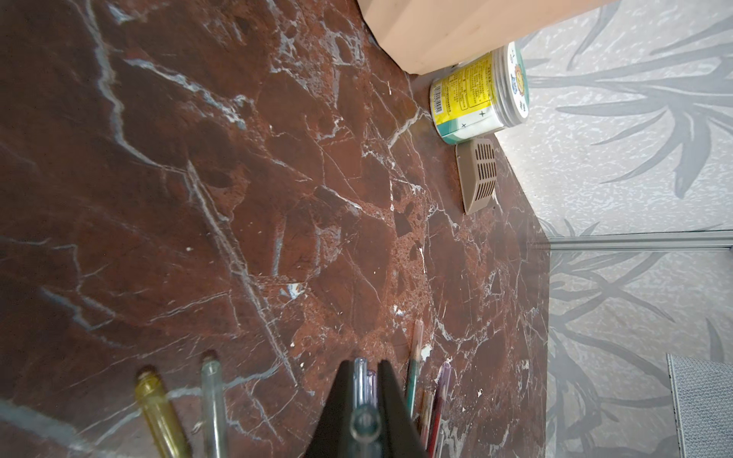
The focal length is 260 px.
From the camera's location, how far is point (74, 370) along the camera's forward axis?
0.102 metres

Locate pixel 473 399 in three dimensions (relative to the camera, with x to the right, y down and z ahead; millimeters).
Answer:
(147, 214, 343)

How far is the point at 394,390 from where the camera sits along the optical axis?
77 mm

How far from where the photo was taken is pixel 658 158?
0.467 metres

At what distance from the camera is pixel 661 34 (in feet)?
1.061

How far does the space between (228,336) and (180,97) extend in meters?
0.121

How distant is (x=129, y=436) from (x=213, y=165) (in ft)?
0.402

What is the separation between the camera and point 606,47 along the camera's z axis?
350mm

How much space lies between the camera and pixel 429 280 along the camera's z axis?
28.5 cm

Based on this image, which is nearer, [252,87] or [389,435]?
[389,435]

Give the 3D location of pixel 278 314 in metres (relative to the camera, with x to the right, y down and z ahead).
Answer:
(-0.054, 0.051, 0.162)

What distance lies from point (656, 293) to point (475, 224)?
1.976 ft

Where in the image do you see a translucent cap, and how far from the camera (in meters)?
(360, 381), 0.080 meters

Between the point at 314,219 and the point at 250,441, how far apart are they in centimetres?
12.9

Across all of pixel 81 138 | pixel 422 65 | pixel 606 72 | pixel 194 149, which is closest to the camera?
pixel 81 138

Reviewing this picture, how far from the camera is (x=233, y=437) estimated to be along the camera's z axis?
139mm

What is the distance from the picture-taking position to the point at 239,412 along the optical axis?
0.467 feet

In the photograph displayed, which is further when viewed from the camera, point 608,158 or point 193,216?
point 608,158
